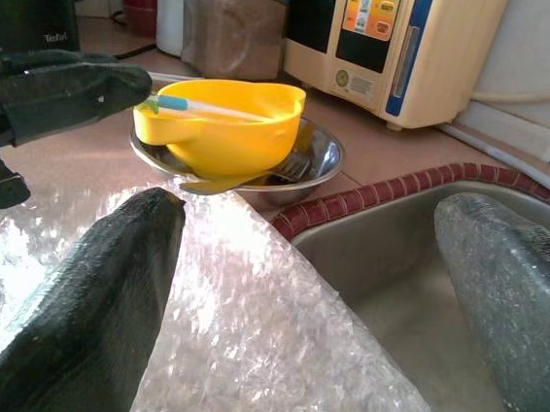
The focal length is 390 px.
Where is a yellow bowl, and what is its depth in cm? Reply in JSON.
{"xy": [224, 147], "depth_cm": 25.2}
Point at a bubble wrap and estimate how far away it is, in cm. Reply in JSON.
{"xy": [260, 346], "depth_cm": 14.0}
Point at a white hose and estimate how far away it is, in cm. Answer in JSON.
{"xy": [541, 178], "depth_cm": 38.7}
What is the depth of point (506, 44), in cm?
46.1
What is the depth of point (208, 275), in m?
0.168
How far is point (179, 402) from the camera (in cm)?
12.1
